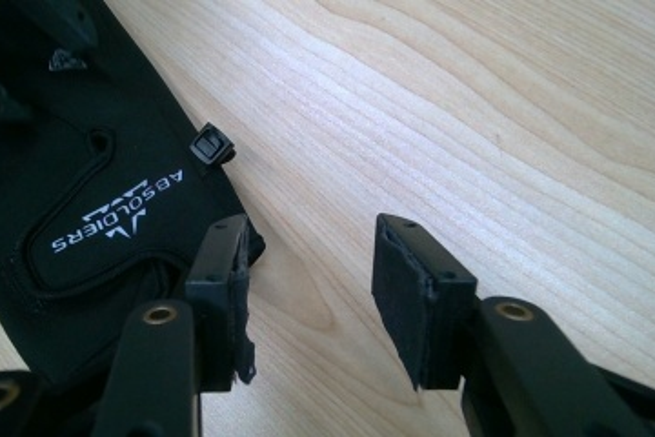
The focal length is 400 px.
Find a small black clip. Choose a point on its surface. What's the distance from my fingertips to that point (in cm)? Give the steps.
Where the fingertips would meet: pixel (308, 248), depth ≈ 11.2 cm
Small black clip: pixel (211, 144), depth ≈ 14.8 cm
Forward = object depth - fingertip depth = 14.8 - 11.2 = 3.6 cm
Right of the fingertips ≈ -3.3 cm
Down from the fingertips ≈ -3.6 cm
Total distance = √(forward² + right² + down²) = √(3.6² + (-3.3)² + (-3.6)²) = 6.1 cm
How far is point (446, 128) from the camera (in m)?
0.167
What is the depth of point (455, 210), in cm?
15.7
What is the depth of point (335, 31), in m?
0.184
